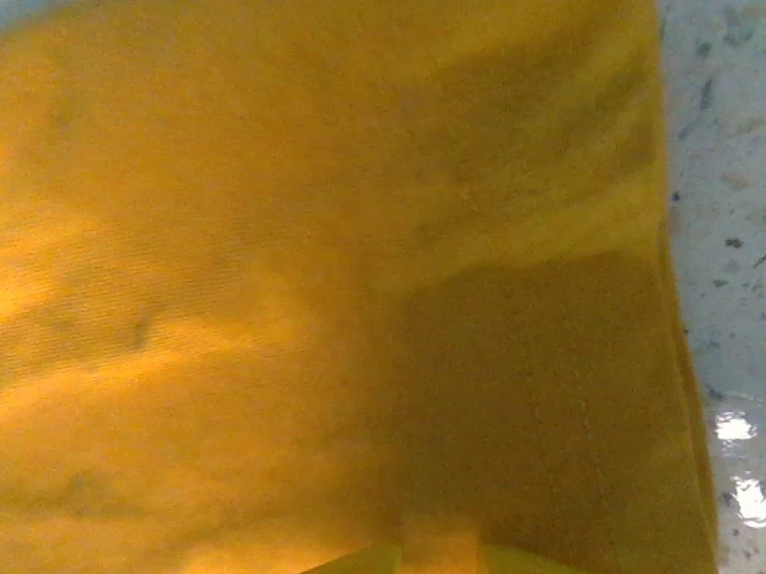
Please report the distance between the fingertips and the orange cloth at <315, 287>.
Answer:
5.0 centimetres.
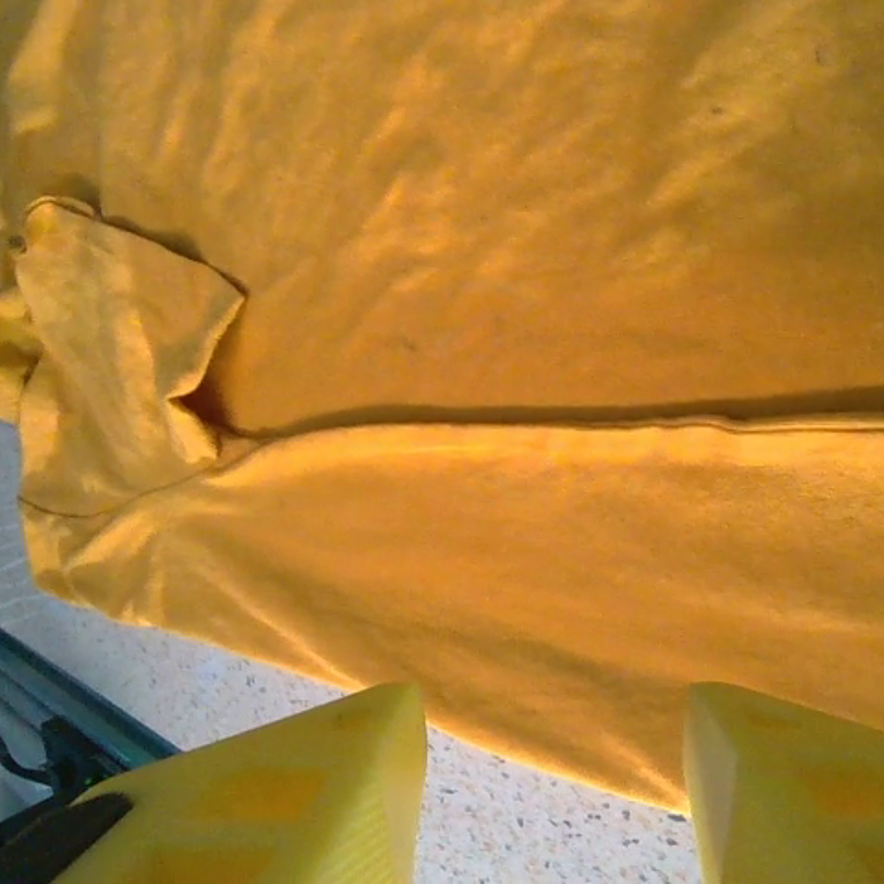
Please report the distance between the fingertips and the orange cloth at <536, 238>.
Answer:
13.6 centimetres.
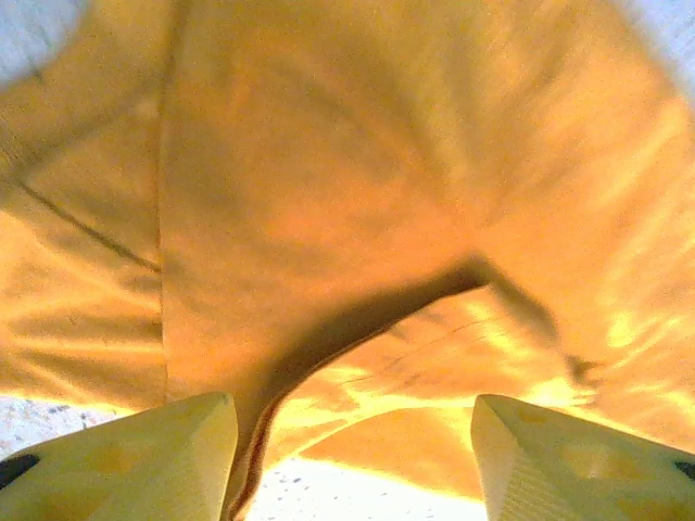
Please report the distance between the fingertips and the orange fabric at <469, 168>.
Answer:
10.4 centimetres.
